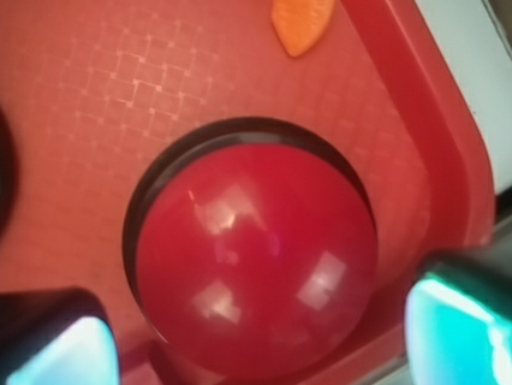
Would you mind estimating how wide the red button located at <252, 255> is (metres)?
About 0.070 m.

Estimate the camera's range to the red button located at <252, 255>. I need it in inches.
About 4.3 in.

